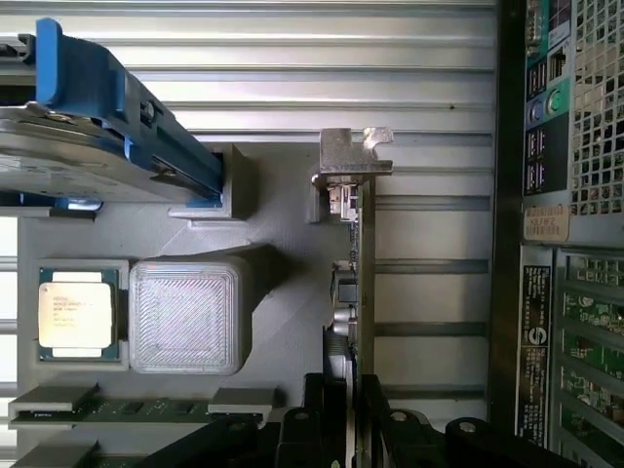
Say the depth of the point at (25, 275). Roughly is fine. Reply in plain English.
In this image, the depth of the point at (25, 275) is roughly 0.23 m.
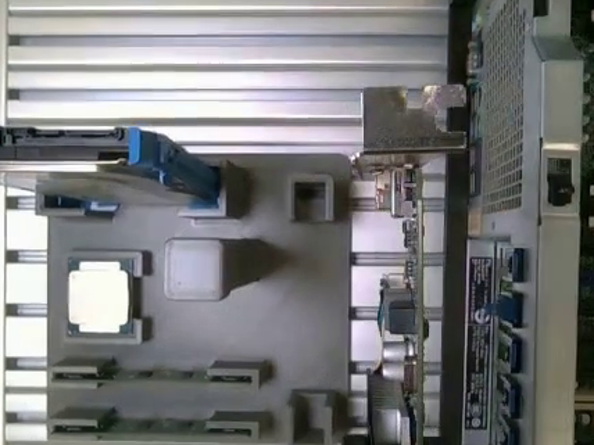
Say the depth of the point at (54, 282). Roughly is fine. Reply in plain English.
In this image, the depth of the point at (54, 282) is roughly 0.40 m.
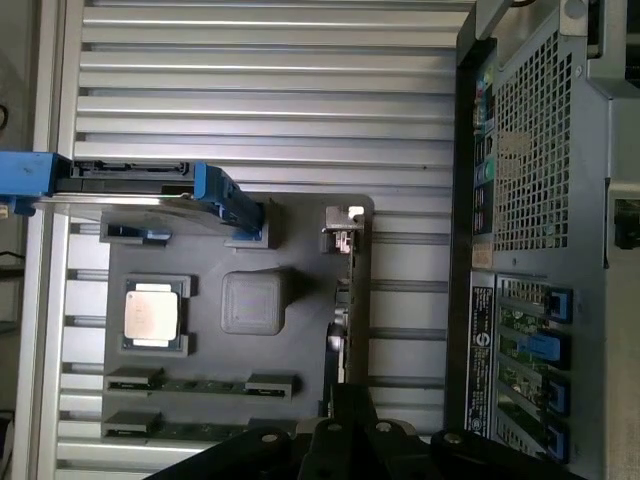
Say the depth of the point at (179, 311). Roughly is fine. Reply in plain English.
In this image, the depth of the point at (179, 311) is roughly 0.31 m.
